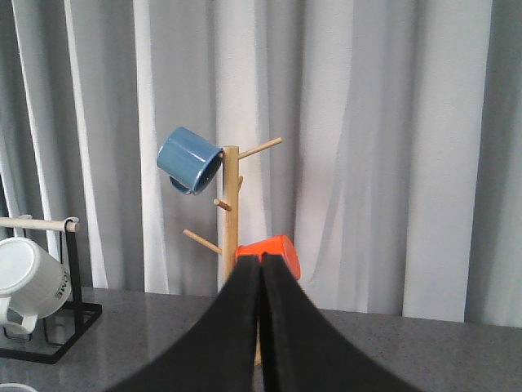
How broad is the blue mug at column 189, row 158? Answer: Approximately 81mm.
